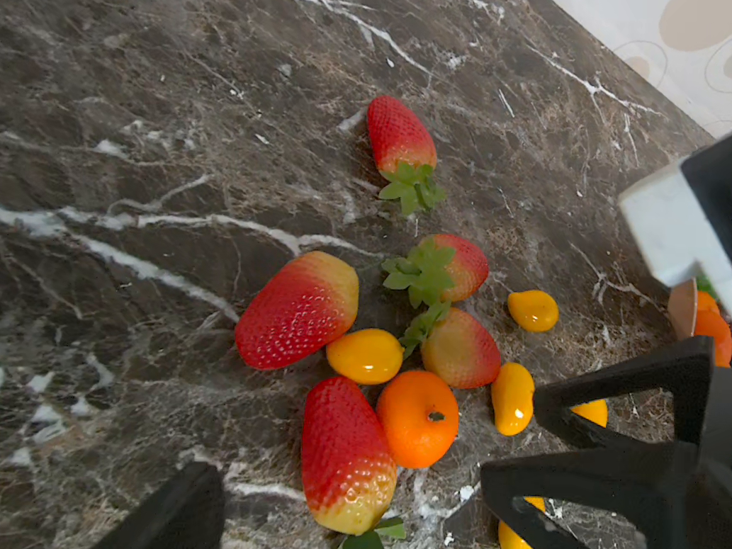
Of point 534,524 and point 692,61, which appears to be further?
point 692,61

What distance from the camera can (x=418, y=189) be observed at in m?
0.29

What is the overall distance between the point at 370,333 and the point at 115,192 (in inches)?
5.09

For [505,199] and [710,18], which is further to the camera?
[710,18]

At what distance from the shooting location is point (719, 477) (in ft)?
0.26

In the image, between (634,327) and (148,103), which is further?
(634,327)

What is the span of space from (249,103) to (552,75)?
0.32 m

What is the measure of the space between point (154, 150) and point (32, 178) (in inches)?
1.80

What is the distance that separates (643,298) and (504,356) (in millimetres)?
199

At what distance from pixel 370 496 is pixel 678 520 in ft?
0.41

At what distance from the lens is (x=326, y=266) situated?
23.5 cm

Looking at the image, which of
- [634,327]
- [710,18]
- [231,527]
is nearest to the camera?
[231,527]

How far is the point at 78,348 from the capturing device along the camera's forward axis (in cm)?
21.0

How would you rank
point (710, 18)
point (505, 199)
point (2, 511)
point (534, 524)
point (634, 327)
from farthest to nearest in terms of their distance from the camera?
1. point (710, 18)
2. point (634, 327)
3. point (505, 199)
4. point (2, 511)
5. point (534, 524)

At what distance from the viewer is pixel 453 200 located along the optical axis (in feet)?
1.07

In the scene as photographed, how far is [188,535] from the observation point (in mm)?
96

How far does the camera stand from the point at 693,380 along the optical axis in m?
0.17

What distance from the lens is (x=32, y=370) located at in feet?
0.67

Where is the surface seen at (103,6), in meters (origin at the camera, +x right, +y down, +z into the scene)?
(-0.126, -0.124, 0.249)

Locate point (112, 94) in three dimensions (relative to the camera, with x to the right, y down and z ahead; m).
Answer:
(-0.115, -0.080, 0.240)

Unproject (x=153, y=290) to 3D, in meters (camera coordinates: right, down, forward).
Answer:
(-0.088, 0.005, 0.227)

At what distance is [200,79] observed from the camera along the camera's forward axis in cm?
26.2

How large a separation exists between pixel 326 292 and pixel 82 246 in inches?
3.89
